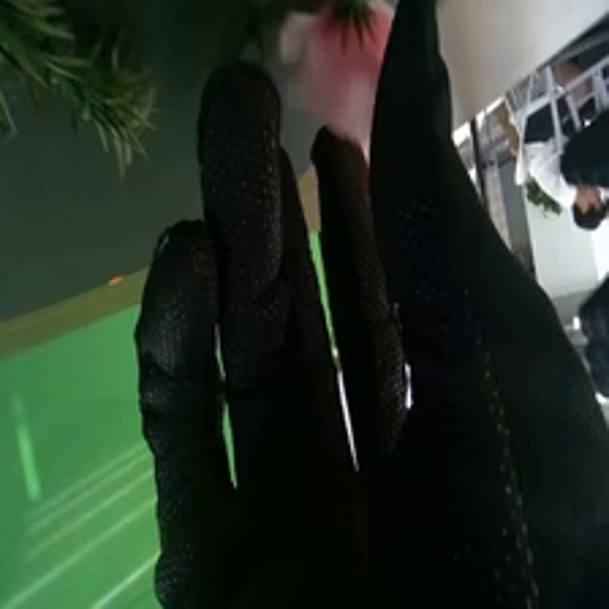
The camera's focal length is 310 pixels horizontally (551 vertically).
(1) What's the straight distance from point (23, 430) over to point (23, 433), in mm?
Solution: 2 millimeters
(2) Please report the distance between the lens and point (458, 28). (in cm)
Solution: 18.8 centimeters
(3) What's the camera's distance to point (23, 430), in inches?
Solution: 14.0 inches
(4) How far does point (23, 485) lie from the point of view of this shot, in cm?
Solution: 35.3 centimeters
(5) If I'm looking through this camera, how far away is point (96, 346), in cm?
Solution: 39.5 centimeters
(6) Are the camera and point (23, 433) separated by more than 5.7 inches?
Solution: Yes
